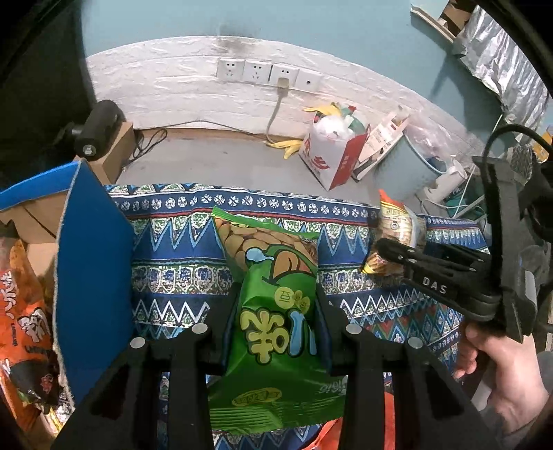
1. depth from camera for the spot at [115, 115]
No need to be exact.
That's 52 cm.
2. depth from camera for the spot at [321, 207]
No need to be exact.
That's 23 cm.
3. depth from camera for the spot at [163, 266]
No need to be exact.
That's 18 cm.
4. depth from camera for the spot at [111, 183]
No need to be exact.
That's 56 cm.
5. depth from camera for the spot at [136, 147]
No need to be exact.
That's 66 cm.
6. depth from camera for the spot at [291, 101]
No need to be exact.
That's 64 cm.
